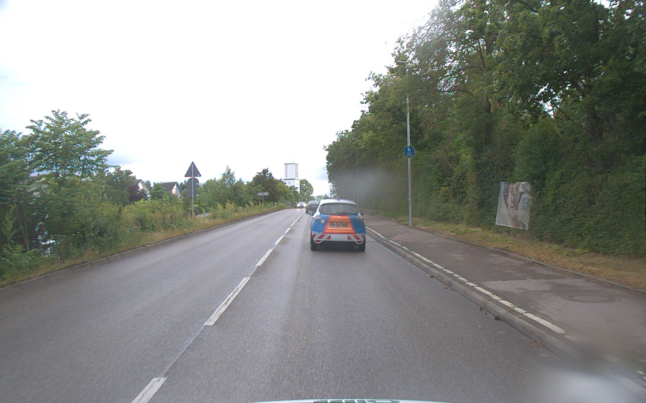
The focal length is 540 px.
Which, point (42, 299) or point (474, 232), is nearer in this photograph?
point (42, 299)

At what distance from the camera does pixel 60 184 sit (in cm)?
1493

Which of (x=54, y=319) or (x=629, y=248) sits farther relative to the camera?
(x=629, y=248)

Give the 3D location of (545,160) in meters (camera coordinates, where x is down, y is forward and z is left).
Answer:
(-1.09, 16.45, -6.57)

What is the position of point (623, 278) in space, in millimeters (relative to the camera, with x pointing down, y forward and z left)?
(1301, 9174, -4991)

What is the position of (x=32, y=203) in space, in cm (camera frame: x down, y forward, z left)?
(10, 1167, 635)

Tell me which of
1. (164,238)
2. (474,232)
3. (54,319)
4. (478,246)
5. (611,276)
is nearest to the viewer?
(54,319)

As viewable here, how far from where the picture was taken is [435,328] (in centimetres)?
664

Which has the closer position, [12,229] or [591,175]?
[12,229]

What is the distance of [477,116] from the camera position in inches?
876

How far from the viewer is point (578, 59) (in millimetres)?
12608

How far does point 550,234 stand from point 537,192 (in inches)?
54.0

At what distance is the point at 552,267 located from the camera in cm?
1145

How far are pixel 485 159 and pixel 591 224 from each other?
311 inches

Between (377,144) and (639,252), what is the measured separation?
34193 mm

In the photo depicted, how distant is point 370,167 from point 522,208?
4146 cm

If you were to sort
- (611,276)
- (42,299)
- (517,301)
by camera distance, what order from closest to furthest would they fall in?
(517,301) → (42,299) → (611,276)

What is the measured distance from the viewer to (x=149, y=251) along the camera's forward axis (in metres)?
16.4

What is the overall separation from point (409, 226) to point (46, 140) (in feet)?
62.2

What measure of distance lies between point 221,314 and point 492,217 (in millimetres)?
15423

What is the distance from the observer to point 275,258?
570 inches

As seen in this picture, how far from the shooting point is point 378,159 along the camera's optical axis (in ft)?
167

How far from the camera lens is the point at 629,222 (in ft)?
38.9
